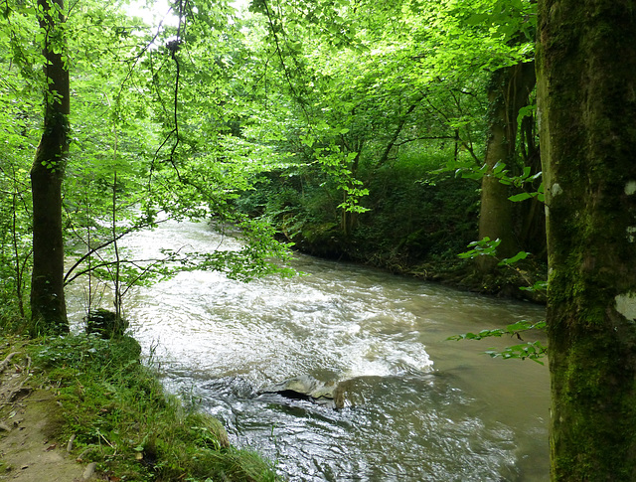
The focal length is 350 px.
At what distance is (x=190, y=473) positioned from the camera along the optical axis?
2.54m

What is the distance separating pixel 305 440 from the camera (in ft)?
13.0

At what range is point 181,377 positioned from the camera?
5371 mm

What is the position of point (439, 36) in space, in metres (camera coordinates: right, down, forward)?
(2.92, -4.92, 8.34)

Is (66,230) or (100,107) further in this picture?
(100,107)

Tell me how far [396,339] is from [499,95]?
788cm

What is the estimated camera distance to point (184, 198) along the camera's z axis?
5.09m

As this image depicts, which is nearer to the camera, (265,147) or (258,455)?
(258,455)

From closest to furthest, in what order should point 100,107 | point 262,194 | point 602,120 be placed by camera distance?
1. point 602,120
2. point 100,107
3. point 262,194

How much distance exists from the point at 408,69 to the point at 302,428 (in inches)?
348

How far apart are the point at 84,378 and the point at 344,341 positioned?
451cm

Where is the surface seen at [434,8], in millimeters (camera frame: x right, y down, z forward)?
(2914, -5804, 8664)

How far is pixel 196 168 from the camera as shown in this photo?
505 cm

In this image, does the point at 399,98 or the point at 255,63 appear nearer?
the point at 255,63

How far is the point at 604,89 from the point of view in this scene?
100 centimetres

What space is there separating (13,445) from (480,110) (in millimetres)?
14061

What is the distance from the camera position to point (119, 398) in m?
3.26

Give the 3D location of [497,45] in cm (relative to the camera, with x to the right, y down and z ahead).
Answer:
(379, -414, 734)

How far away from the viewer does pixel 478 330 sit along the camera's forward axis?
24.3 ft

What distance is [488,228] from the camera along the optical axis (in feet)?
33.2

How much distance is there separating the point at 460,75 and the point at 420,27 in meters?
1.66

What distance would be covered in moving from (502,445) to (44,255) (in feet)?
19.9

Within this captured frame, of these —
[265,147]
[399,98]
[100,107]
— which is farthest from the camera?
[399,98]
